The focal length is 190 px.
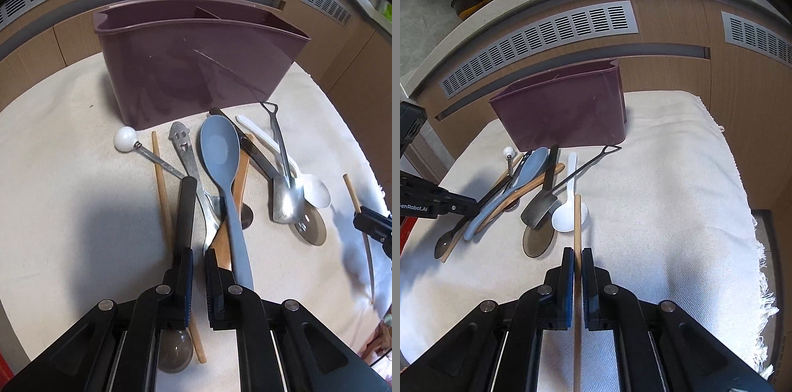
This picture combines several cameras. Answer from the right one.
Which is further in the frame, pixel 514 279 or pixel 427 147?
pixel 427 147

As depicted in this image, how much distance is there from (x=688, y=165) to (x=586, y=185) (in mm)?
116

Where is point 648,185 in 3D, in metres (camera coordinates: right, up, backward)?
(0.054, 0.011, -0.185)

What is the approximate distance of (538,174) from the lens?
0.741 feet

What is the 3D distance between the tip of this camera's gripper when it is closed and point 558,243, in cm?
4.3

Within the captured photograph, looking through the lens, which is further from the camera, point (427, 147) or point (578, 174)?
point (427, 147)

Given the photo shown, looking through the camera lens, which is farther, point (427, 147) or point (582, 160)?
point (427, 147)

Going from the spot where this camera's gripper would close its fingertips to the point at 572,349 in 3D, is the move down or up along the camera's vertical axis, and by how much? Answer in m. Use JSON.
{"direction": "down", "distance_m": 0.069}

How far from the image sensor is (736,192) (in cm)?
15.3

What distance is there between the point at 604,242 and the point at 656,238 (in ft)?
0.148

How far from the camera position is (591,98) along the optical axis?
7.60 inches

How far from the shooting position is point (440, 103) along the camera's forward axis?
0.416 meters

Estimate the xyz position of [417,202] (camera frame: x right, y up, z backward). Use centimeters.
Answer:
(-16.6, -0.3, -11.4)

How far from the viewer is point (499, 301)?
133 millimetres

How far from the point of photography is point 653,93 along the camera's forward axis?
0.338 metres

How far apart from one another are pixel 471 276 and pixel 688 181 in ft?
0.815

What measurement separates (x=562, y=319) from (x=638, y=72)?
0.425 meters

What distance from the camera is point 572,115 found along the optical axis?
0.218 metres

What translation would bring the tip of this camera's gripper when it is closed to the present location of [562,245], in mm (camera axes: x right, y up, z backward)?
(-19, -2, -35)

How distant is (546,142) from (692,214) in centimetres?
21.5

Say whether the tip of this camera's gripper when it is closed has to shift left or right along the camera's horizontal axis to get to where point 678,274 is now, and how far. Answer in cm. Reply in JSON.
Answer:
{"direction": "right", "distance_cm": 7.5}

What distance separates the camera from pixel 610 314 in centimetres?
6.4

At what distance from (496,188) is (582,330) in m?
0.206

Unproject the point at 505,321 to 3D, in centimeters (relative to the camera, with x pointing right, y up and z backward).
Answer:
(-3.5, -5.0, -5.5)

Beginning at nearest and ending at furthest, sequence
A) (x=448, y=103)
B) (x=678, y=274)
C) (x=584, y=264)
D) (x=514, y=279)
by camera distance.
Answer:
(x=584, y=264)
(x=678, y=274)
(x=514, y=279)
(x=448, y=103)

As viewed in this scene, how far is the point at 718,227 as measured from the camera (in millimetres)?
132

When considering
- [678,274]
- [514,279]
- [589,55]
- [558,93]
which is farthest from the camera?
[589,55]
